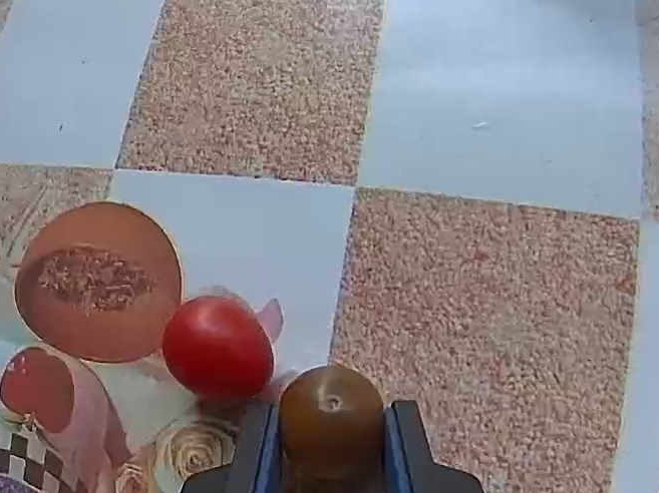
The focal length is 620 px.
1. Check whether the width of the dark brownish tomato seen at (329, 418) is under 4 centimetres. Reply YES or NO.
YES
